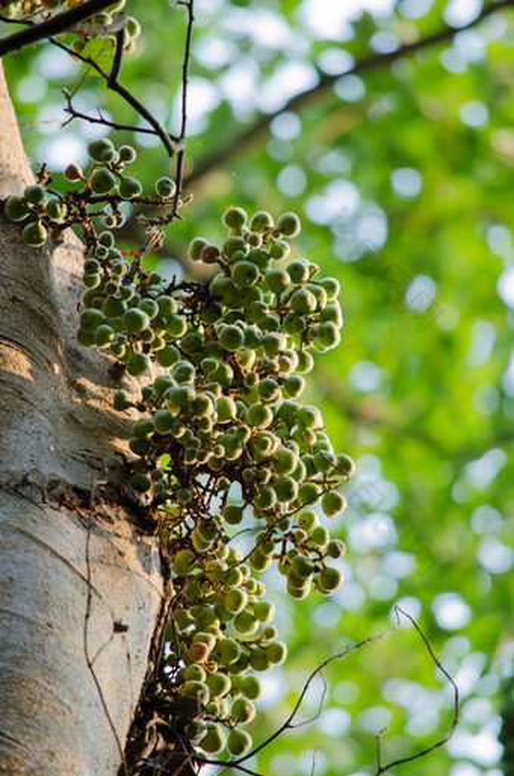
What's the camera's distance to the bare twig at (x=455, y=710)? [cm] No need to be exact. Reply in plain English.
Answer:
106 cm, roughly.
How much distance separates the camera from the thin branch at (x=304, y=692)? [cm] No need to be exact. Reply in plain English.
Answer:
The depth is 107 cm.
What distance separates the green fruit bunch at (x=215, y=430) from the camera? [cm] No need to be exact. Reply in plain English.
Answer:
Approximately 113 cm.
